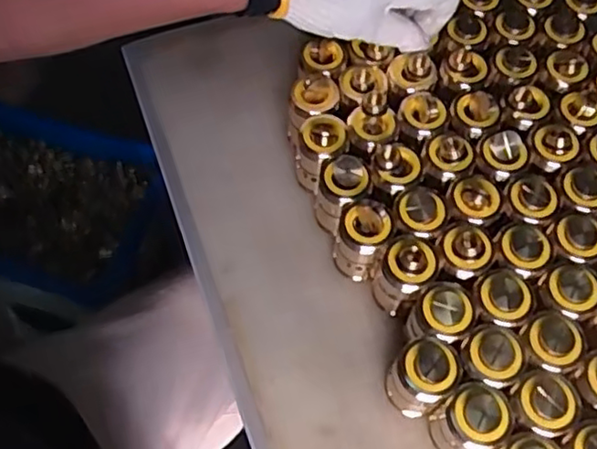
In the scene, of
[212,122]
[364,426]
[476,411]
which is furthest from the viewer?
[212,122]

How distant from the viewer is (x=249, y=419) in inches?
17.79

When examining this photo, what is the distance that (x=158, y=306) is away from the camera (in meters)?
0.630

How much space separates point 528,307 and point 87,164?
77.1 centimetres

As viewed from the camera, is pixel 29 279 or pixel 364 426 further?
pixel 29 279

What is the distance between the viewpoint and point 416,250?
43.3 cm

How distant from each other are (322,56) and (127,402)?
37.1cm

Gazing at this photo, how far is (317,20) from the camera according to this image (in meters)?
0.455

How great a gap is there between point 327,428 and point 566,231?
0.212 meters

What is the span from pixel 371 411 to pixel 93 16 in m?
0.320

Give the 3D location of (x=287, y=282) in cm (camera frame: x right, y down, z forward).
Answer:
(-0.9, 4.4, 49.8)

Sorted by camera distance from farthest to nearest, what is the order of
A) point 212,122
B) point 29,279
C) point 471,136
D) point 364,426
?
1. point 29,279
2. point 212,122
3. point 471,136
4. point 364,426

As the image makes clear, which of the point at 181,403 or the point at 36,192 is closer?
the point at 181,403

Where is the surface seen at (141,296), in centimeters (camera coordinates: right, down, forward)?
(-15.7, 7.2, 64.0)

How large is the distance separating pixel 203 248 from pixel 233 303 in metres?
0.050

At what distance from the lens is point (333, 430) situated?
444 mm

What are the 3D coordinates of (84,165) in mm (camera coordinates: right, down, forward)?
(-338, -92, 1004)

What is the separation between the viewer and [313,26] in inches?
18.24

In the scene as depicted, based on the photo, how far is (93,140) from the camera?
0.986 metres

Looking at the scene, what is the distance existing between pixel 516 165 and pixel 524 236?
0.059 m

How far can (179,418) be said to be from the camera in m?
0.631

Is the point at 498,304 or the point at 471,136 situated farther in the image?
the point at 471,136

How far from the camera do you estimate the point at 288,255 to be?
0.505 m
